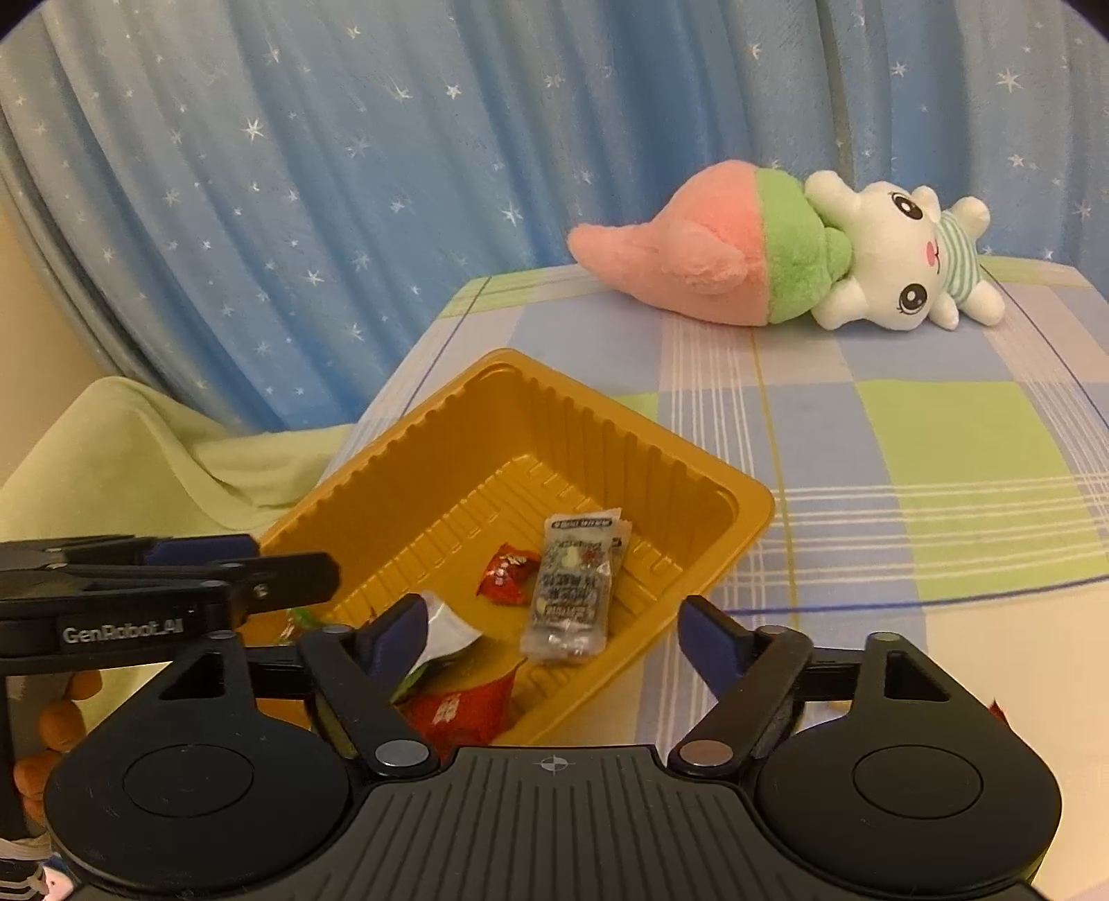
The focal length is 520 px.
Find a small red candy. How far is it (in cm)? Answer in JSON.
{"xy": [507, 572], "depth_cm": 27.6}
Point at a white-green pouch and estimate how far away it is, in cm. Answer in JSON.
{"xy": [444, 635], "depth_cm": 26.2}
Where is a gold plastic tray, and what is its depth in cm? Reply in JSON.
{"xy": [444, 416], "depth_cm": 32.1}
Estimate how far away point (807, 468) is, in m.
0.287
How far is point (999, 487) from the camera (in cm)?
22.9
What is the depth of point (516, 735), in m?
0.170
